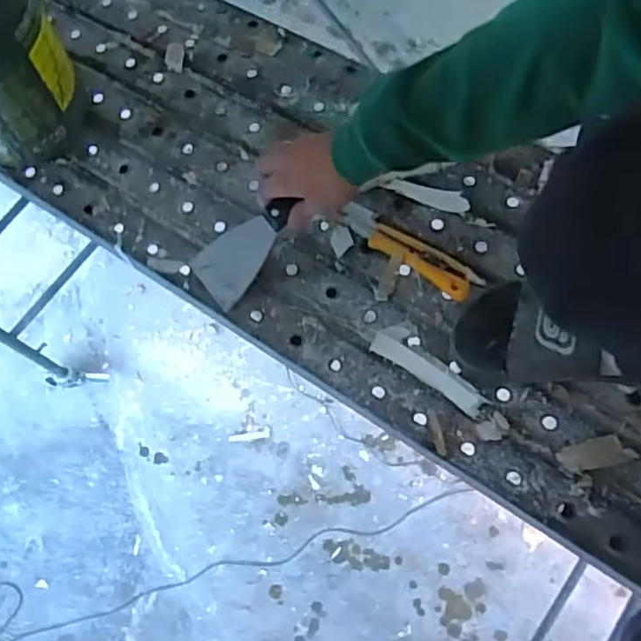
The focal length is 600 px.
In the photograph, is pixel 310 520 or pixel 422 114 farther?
pixel 310 520

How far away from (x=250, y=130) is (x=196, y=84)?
0.346 feet

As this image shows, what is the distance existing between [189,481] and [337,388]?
1.899 m

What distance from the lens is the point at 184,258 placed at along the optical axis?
698 millimetres

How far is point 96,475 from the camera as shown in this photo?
2.334 m

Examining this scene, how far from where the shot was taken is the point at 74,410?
2456 millimetres

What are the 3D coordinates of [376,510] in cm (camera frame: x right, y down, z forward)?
(20.9, 74.3, 233.3)

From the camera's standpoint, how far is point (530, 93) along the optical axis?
42.7cm

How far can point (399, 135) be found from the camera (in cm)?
50.4

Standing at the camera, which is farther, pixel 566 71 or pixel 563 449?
pixel 563 449

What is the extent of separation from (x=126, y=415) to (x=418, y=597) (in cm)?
135.4

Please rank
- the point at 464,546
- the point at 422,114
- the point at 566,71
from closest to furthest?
the point at 566,71, the point at 422,114, the point at 464,546

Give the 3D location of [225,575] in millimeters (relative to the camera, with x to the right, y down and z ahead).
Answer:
(-367, 976, 2223)

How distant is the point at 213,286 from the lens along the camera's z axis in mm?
668

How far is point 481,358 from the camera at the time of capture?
0.620m

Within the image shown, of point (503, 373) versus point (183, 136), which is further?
point (183, 136)

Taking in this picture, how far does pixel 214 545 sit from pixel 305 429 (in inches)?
22.97

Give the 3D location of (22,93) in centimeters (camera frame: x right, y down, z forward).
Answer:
(-33.2, -25.1, 65.9)

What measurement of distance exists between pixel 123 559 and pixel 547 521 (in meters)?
2.050

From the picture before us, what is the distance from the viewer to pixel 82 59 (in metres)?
0.820

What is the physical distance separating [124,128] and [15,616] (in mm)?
2141

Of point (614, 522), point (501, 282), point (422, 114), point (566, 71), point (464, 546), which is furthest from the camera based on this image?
point (464, 546)

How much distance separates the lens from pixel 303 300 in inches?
26.47
